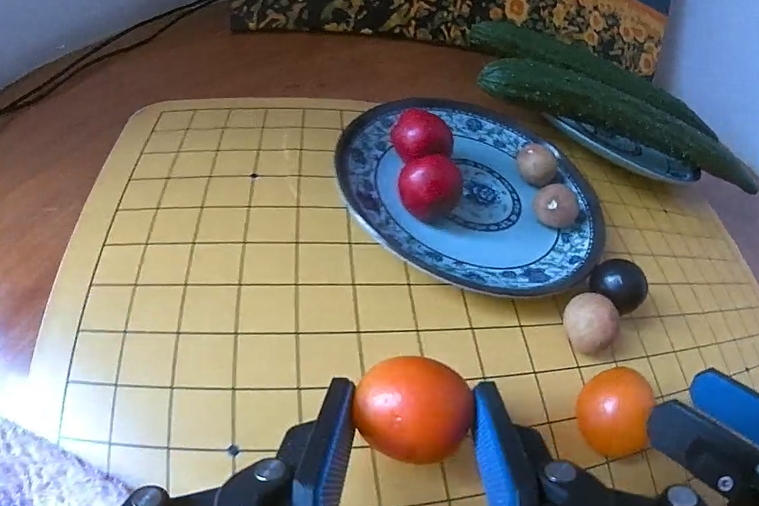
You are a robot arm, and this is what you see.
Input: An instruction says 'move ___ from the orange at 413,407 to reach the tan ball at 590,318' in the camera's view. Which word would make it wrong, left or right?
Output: left
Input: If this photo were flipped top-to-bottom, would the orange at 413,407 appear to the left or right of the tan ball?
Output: left
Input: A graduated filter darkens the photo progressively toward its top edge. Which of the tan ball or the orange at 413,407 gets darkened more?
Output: the tan ball
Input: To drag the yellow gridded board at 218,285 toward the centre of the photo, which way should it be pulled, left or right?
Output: right
